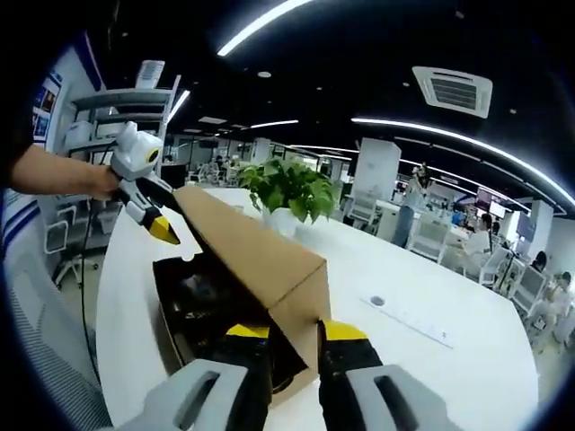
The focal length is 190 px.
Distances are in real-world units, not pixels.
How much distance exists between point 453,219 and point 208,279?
235.91 inches

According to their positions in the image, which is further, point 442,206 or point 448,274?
point 442,206

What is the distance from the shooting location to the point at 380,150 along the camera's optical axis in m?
4.974

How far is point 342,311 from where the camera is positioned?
39.1 cm

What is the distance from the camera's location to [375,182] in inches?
204.35

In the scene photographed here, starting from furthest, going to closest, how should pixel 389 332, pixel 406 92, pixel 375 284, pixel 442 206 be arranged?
1. pixel 442 206
2. pixel 406 92
3. pixel 375 284
4. pixel 389 332

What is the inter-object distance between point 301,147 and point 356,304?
6.106 metres

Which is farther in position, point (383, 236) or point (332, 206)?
point (383, 236)

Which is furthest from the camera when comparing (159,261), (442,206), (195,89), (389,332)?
(442,206)

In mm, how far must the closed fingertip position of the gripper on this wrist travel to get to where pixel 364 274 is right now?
496

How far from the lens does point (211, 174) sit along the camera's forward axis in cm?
566.9

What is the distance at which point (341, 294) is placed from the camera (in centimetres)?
45.2

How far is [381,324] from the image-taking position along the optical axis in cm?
35.3

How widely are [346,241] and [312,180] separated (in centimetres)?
34.7

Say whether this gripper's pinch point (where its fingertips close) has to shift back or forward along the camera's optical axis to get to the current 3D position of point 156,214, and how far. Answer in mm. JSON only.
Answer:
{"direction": "forward", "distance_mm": 72}

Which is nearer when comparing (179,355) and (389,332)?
(179,355)

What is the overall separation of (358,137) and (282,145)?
2.518 m

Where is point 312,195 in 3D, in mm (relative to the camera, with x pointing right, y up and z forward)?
(59, 127, 666)

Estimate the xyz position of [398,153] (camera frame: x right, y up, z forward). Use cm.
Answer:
(314.5, 236.6, 487.1)

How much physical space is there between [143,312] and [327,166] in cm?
607.8

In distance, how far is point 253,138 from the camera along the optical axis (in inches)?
229.26

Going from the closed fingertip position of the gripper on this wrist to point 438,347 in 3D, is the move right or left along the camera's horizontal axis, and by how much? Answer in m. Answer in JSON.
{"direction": "right", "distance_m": 0.306}

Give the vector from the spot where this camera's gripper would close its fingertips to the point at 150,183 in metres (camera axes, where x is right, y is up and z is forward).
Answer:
(-0.260, 0.137, 0.120)

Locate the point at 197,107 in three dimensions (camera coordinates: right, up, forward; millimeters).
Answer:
(-2718, 3422, 3898)

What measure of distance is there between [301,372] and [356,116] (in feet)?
15.735

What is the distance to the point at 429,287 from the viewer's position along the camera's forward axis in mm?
531

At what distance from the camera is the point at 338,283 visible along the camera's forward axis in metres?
0.501
